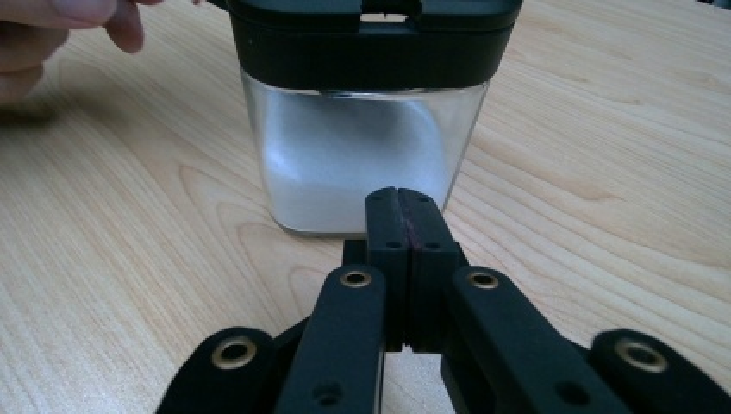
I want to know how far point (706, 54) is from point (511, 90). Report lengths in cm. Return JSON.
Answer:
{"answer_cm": 17.7}
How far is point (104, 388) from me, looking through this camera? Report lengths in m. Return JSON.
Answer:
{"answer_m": 0.106}
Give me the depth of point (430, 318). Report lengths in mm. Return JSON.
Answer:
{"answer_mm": 80}
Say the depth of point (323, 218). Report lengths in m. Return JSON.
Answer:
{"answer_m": 0.136}
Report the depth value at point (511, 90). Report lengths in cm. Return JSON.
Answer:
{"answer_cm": 22.6}
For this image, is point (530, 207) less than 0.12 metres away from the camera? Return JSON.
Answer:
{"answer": false}
